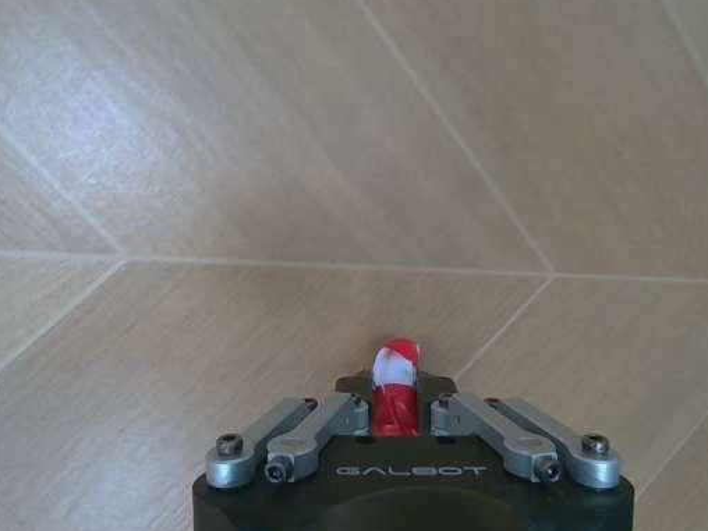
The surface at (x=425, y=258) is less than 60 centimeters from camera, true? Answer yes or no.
yes

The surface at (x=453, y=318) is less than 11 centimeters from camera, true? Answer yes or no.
no

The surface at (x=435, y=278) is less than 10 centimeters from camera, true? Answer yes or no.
no

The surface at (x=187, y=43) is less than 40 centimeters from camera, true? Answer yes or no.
yes

